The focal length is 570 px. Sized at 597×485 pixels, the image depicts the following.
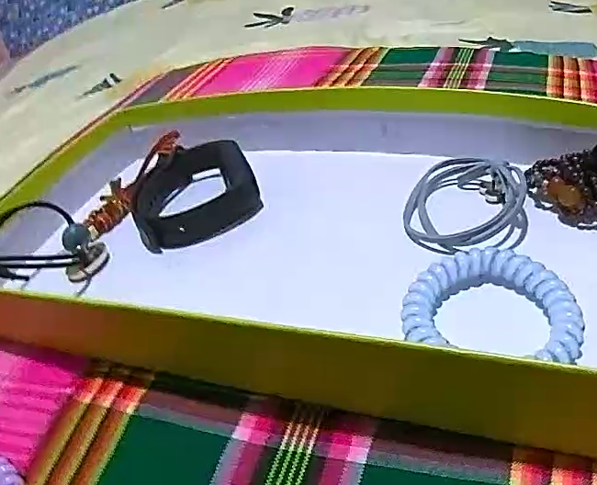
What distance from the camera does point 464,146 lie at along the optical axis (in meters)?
0.24

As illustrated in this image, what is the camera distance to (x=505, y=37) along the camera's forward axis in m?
0.66

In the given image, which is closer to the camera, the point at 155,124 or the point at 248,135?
the point at 248,135

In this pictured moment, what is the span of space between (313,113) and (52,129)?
20.91 inches

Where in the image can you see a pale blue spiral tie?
(489, 308)

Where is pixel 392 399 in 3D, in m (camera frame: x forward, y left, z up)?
(0.132, -0.023, -0.038)

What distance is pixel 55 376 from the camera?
0.623 feet

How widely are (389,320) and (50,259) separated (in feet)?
0.49

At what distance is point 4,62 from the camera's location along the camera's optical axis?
1391 mm

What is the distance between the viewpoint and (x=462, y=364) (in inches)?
4.53

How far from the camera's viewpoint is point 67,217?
10.59 inches

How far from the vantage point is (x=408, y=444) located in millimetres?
135

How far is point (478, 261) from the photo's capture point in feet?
0.57

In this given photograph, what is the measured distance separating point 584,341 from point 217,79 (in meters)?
0.35

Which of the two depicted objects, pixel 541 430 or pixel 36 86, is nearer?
pixel 541 430

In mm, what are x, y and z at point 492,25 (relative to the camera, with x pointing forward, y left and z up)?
(722, -247, 318)

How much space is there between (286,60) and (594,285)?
31.7 centimetres

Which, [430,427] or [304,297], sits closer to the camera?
[430,427]
